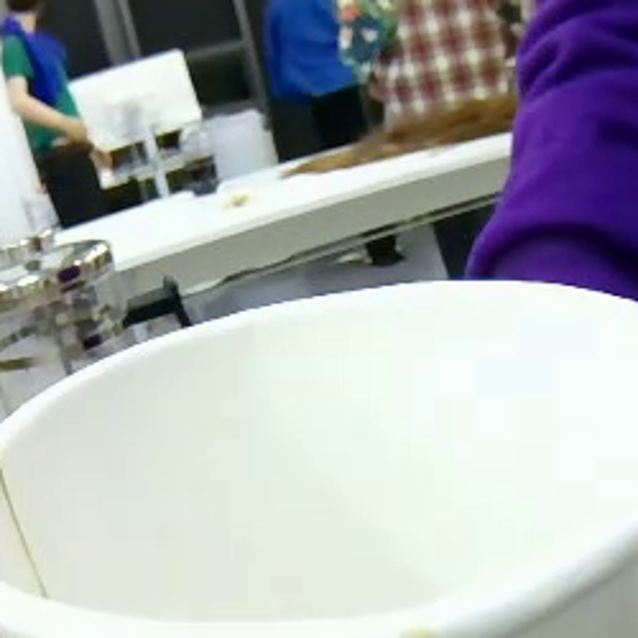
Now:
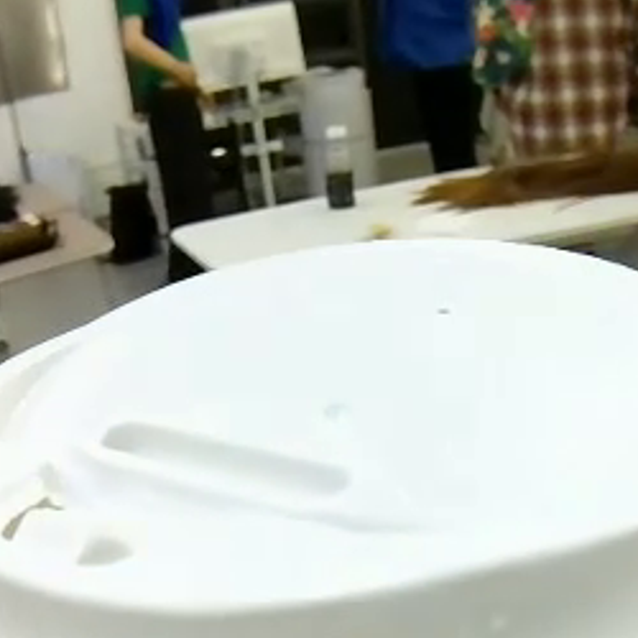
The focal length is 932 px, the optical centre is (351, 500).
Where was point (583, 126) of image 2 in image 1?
[462, 92]
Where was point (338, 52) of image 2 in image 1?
[238, 103]
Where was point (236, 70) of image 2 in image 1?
[130, 125]
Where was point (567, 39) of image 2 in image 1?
[433, 5]
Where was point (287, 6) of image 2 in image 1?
[175, 54]
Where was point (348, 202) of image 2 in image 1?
[211, 188]
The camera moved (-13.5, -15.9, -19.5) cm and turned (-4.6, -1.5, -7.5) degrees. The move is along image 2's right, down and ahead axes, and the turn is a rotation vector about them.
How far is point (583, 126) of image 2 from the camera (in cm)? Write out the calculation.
In image 1: (462, 92)
Lens distortion: too large to triangulate
Depth ≈ 232.0 cm
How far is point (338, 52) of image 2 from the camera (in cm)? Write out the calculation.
In image 1: (238, 103)
Lens distortion: too large to triangulate
Depth ≈ 615.9 cm
